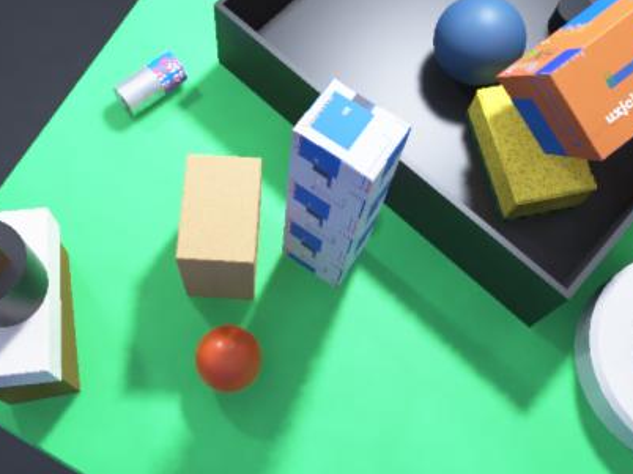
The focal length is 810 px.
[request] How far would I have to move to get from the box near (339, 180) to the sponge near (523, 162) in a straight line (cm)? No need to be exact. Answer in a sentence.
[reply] The distance is about 20 cm.
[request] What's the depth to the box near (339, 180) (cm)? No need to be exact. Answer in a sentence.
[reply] The camera is 40 cm from the box near (339, 180).
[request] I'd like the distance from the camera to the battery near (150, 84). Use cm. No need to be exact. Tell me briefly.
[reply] Close to 58 cm.
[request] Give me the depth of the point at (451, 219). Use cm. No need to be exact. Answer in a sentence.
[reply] The point at (451, 219) sits about 52 cm away.
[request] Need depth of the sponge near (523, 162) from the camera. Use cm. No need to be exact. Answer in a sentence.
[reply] It's roughly 56 cm from the lens.
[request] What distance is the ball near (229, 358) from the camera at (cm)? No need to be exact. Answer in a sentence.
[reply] Its depth is about 50 cm.
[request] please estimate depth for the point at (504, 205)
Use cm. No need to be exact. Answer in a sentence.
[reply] That's 57 cm.
